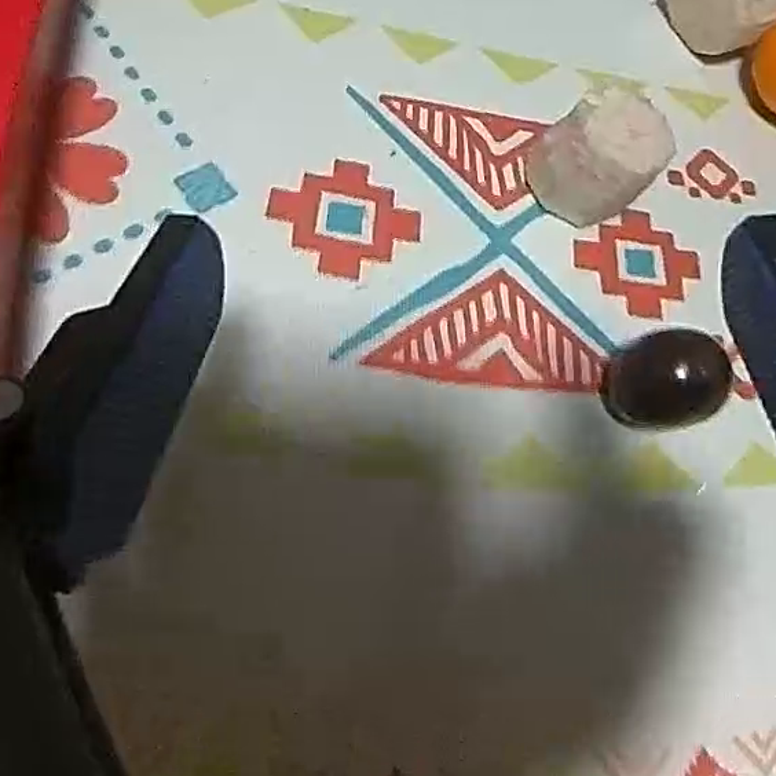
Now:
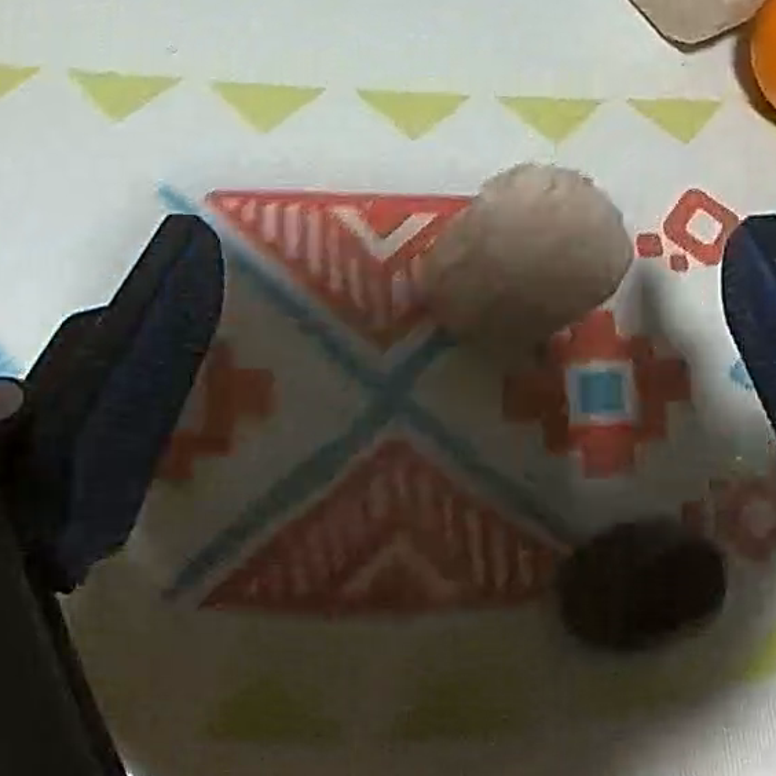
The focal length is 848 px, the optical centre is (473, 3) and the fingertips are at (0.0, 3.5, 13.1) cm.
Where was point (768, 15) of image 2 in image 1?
[766, 41]
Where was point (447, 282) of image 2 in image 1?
[540, 177]
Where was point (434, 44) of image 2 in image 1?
[533, 28]
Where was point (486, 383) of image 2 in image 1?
[563, 243]
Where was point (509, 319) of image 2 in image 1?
[580, 206]
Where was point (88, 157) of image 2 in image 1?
[293, 61]
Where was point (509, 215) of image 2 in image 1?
[582, 143]
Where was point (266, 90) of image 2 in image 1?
[419, 37]
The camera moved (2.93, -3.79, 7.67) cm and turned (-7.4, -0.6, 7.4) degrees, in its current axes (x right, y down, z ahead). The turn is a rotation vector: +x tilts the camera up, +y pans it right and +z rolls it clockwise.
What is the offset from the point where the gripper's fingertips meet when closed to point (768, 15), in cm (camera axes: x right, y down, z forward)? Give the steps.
In image 1: (766, 41)
Lens distortion: small
Corrected for the turn = (766, 41) rotated by (7.4, 0.6, -7.4) degrees = (773, -108)
Parallax in y = -108 - 15 = -123 px
Pixels from centre = -108 - 3 = -111 px
Depth = (focal length · move down - pixels from centre · move ahead) / parallax = (848 · (-3.79) - (-111) · 7.67) / (-123) = (-3213.92 - (-851.37)) / (-123) = -2362.55 / (-123) = 19.2 cm
Right of the camera ≈ 7.0 cm
Down from the camera ≈ 0.3 cm
Offset = (right, down, depth) - fingertips = (7.0, 0.3, 19.2) - (0.0, 3.5, 13.1) = (7.0, -3.2, 6.1) cm
Would closing now pinch that exact spot? no
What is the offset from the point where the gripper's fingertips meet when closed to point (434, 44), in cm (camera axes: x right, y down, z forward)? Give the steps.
In image 1: (533, 28)
Lens distortion: small
Corrected for the turn = (533, 28) rotated by (7.4, 0.6, -7.4) degrees = (538, -90)
Parallax in y = -90 - 44 = -134 px
Pixels from centre = -90 - 3 = -93 px
Depth = (focal length · move down - pixels from centre · move ahead) / parallax = (848 · (-3.79) - (-93) · 7.67) / (-134) = (-3213.92 - (-713.31)) / (-134) = -2500.61 / (-134) = 18.7 cm
Right of the camera = (x - centre x) · depth / focal length = (434 - 473) · 18.7 / 848 = -0.9 cm
Down from the camera = (y - centre y) · depth / focal length = (44 - 3) · 18.7 / 848 = 0.9 cm
Offset = (right, down, depth) - fingertips = (-0.9, 0.9, 18.7) - (0.0, 3.5, 13.1) = (-0.9, -2.6, 5.6) cm
Would closing now pinch that exact spot? no
